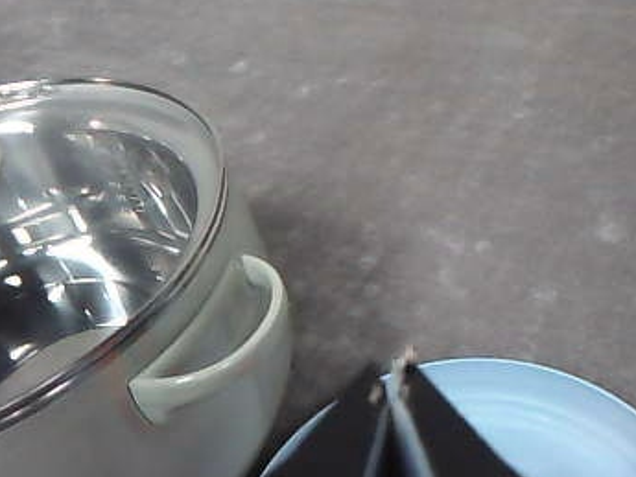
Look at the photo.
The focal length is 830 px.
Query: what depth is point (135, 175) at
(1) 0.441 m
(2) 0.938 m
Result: 1
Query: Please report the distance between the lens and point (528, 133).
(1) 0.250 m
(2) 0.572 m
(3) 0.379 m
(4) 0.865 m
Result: 2
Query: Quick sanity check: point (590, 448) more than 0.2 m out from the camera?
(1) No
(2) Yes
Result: 2
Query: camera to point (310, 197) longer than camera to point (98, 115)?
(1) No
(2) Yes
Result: 2
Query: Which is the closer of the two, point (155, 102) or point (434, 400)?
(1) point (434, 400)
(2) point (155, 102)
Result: 1
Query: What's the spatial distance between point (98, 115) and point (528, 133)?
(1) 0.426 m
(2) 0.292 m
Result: 2
